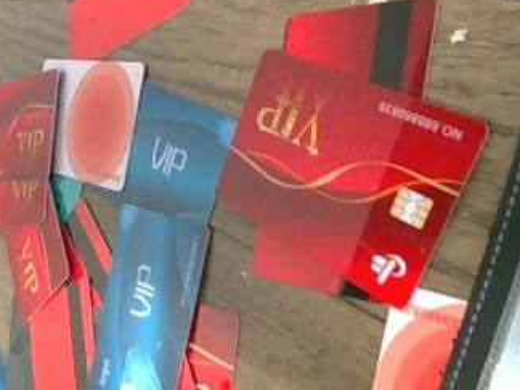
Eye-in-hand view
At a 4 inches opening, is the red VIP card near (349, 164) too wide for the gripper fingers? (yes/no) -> No.
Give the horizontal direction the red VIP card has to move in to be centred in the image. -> Left.
